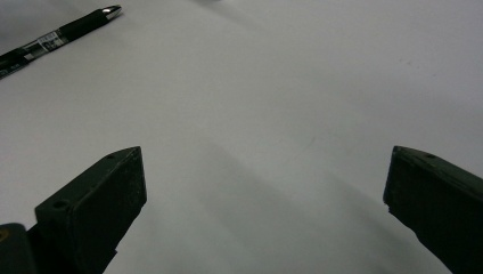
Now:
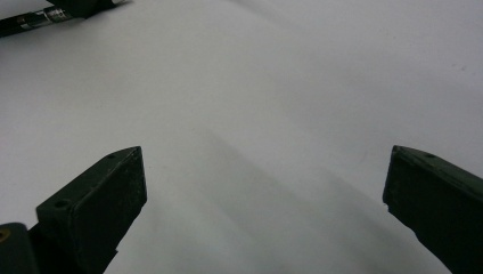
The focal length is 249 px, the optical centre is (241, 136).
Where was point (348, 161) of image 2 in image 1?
[296, 146]
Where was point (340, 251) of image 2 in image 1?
[281, 227]
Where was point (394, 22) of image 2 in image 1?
[351, 23]
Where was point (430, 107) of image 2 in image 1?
[376, 97]
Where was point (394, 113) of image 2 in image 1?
[344, 103]
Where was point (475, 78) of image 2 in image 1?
[419, 71]
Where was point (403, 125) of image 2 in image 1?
[351, 113]
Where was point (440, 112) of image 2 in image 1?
[385, 101]
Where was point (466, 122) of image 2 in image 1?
[408, 110]
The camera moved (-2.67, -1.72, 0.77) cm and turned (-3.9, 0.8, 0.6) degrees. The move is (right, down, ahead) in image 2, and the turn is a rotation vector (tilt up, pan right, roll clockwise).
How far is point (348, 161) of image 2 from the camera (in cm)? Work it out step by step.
Same point in image 1: (296, 146)
Lens distortion: small
Without the rotation = (296, 146) rotated by (3.9, -0.8, -0.6) degrees = (292, 128)
Parallax in x = 292 − 348 = -56 px
Pixels from centre = 292 − 241 = 51 px
Depth = (focal length × move right − pixels from centre × move ahead) / parallax = (249 × (-2.67) − 51 × 0.77) / (-56) = (-664.83 − 39.27) / (-56) = -704.1 / (-56) = 12.6 cm
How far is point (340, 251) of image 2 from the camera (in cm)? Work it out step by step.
Same point in image 1: (281, 227)
Lens distortion: small
Without the rotation = (281, 227) rotated by (3.9, -0.8, -0.6) degrees = (277, 208)
Parallax in x = 277 − 340 = -63 px
Pixels from centre = 277 − 241 = 36 px
Depth = (focal length × move right − pixels from centre × move ahead) / parallax = (249 × (-2.67) − 36 × 0.77) / (-63) = (-664.83 − 27.72) / (-63) = -692.55 / (-63) = 11.0 cm
